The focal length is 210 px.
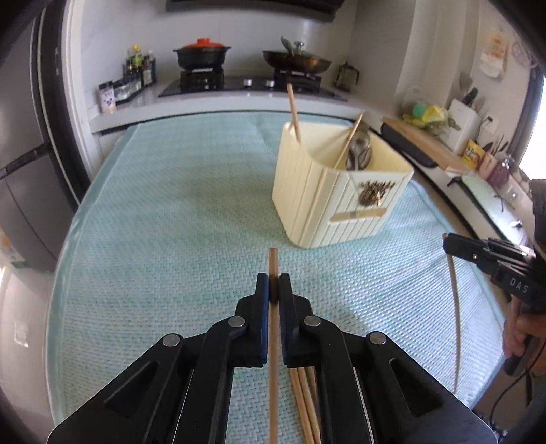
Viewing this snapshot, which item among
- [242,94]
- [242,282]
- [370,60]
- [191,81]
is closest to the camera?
[242,282]

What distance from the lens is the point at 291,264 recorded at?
26.4 cm

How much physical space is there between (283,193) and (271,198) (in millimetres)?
59

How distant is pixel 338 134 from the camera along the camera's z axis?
11.57 inches

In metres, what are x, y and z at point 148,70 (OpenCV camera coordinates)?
(-0.605, -0.770, 0.694)

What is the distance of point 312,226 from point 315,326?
18.2 cm

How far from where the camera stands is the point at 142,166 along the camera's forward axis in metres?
0.372

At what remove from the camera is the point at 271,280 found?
127 mm

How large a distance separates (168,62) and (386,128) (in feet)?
3.616

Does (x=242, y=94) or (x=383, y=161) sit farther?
(x=242, y=94)

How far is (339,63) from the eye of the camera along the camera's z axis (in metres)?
0.973

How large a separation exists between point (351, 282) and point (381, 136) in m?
0.642

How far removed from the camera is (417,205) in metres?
0.398

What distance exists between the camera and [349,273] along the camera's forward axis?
26.1 centimetres

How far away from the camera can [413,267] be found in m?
0.281

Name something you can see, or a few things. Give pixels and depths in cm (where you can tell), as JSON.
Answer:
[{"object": "stove", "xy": [239, 82]}, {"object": "pan", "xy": [297, 63], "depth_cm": 66.7}, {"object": "red-lidded pot", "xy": [203, 55], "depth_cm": 59.2}, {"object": "light green woven mat", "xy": [164, 222], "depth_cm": 28.3}]

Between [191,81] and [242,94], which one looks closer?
[242,94]

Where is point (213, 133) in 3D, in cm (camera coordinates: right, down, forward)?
(-14.7, -23.7, 49.1)
